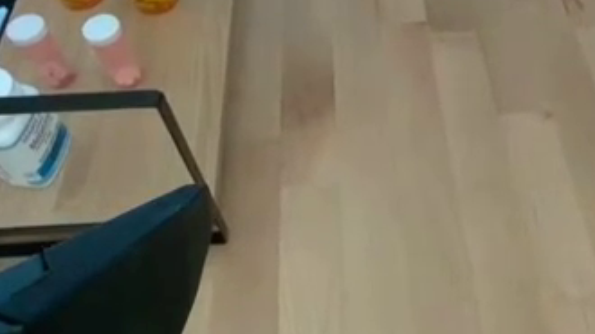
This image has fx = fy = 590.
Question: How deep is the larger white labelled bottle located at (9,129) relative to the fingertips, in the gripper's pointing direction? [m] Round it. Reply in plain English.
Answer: The remaining forward travel before the fingers are even with the larger white labelled bottle located at (9,129) is 0.25 meters.

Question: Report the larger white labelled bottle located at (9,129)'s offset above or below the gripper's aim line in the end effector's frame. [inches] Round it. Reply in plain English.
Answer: For the arm to point straight at the larger white labelled bottle located at (9,129), its up/down shift in the end effector's frame is 3 inches down.

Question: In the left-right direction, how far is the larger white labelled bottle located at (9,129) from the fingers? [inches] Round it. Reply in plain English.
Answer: The horizontal offset in the image from the tool tip to the larger white labelled bottle located at (9,129) is 9 inches left.

